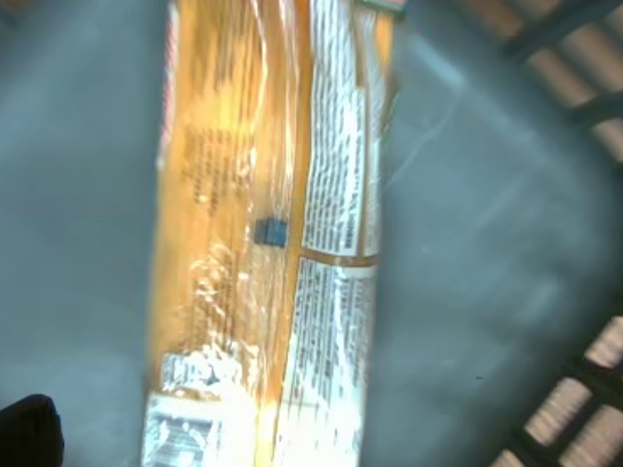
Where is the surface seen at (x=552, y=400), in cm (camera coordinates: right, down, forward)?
(8.8, 6.1, 19.6)

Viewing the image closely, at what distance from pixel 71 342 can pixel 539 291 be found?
0.601ft

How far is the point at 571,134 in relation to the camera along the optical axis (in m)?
0.205

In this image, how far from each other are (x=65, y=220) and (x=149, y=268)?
1.37 inches

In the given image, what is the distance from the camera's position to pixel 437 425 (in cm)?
22.2

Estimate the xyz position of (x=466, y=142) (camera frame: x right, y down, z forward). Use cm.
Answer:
(6.1, -3.6, 21.5)

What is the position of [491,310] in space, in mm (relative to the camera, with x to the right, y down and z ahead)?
(74, 31, 221)

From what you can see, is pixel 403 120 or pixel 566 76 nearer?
pixel 566 76

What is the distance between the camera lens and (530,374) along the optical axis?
0.688ft

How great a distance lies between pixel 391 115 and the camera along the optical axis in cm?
21.1

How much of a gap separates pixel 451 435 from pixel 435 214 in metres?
0.090

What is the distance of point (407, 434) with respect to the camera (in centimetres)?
22.4

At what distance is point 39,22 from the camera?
196mm

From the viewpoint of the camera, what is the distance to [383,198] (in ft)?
0.703

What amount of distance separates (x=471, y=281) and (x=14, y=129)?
0.595 feet

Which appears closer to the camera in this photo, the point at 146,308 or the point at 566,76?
the point at 566,76

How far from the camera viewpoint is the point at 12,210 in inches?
8.09

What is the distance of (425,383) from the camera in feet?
0.731

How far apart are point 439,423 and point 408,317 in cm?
4.6

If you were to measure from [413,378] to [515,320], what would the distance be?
0.156 feet

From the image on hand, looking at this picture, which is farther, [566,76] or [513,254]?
[513,254]
